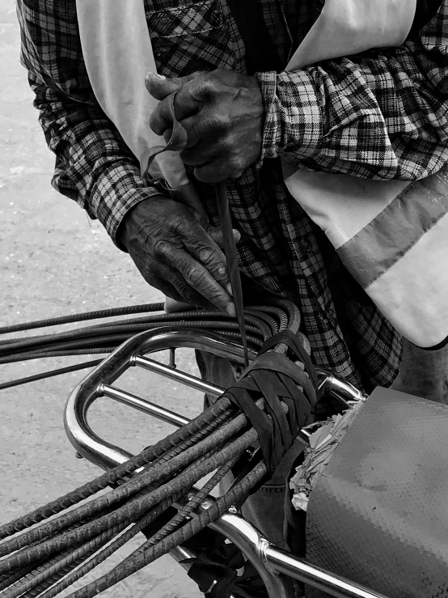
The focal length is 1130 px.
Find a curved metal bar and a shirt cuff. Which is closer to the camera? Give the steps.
Curved metal bar: pixel (117, 369), depth ≈ 151.0 cm
Shirt cuff: pixel (291, 115), depth ≈ 137.1 cm
Depths: 137.1 < 151.0
Closer to the camera: shirt cuff
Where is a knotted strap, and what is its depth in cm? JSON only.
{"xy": [274, 394], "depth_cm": 127.7}
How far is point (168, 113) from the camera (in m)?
1.254
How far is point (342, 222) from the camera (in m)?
1.441
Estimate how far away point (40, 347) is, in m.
1.740
